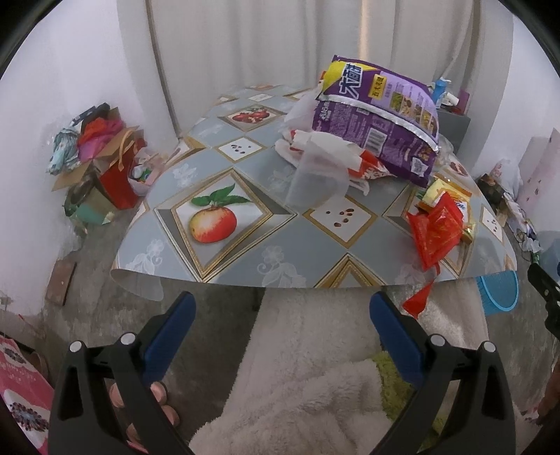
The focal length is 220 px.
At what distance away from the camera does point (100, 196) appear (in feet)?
2.800

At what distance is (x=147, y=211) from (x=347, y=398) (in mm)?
319

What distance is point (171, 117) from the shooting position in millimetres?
1146

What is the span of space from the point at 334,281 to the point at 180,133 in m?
1.487

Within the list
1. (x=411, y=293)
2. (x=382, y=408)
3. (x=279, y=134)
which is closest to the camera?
(x=382, y=408)

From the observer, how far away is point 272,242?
22.9 cm

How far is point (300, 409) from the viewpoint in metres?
0.142

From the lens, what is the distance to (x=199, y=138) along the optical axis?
0.371 meters

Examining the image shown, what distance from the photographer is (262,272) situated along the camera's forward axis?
20.9 cm

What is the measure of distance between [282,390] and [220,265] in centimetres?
13.8

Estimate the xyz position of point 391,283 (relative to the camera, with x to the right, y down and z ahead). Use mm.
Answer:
(113, 48, 195)

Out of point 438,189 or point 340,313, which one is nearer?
point 340,313

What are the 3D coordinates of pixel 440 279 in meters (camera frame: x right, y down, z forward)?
(0.181, 0.049, 0.191)

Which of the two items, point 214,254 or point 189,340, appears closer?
point 214,254

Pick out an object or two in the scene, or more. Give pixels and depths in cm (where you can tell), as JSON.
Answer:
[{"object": "red-and-white plastic bag", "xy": [350, 161], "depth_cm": 23.3}, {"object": "clear plastic cup", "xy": [311, 182]}]

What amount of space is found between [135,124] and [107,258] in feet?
2.487

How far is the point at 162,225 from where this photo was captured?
240mm

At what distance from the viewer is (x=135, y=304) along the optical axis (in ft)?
2.155
